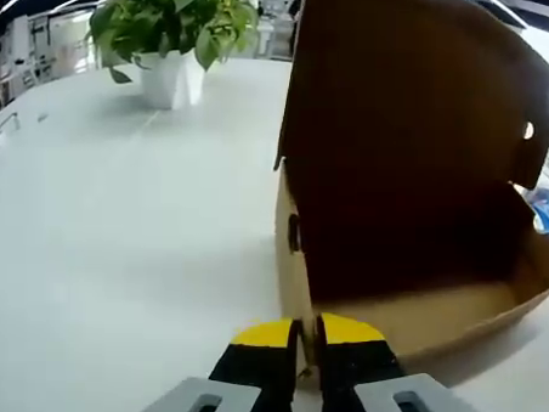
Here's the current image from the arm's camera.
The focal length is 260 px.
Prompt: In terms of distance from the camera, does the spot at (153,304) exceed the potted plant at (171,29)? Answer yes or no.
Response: no

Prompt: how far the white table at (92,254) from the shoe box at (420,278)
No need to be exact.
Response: 332 mm

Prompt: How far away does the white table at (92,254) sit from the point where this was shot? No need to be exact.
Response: 217 mm

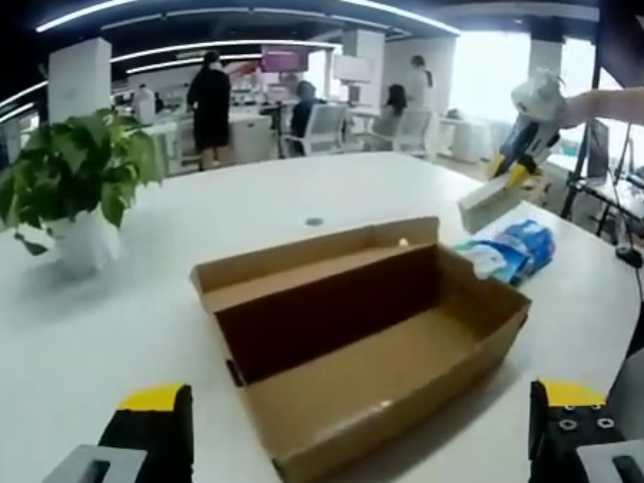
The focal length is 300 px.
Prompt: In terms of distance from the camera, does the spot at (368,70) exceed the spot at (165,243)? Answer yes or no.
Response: yes

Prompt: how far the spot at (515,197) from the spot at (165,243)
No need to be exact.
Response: 658 mm

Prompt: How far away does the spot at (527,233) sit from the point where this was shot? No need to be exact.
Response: 479 mm

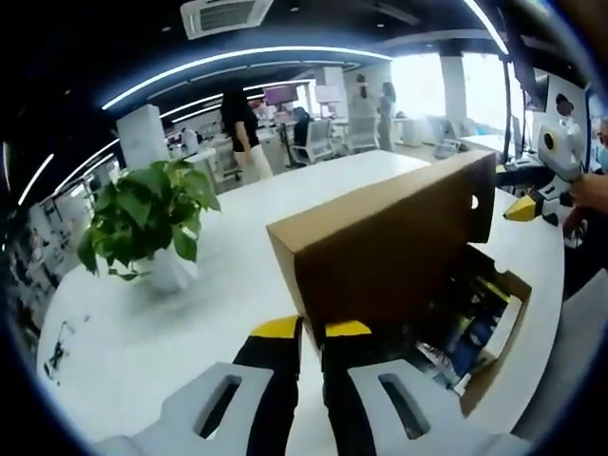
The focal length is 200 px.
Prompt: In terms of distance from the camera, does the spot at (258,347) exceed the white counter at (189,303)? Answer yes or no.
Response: no

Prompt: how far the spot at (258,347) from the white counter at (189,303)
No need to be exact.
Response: 390 mm

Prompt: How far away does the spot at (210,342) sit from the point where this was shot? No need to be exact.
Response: 277 mm

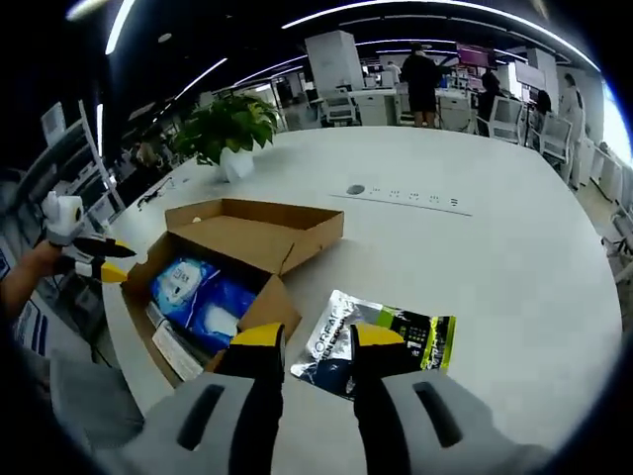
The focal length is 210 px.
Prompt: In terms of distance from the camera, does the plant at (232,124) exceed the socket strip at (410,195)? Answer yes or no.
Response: yes

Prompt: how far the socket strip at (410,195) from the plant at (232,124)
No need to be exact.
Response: 527 mm

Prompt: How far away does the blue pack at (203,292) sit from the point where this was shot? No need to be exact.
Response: 239 mm

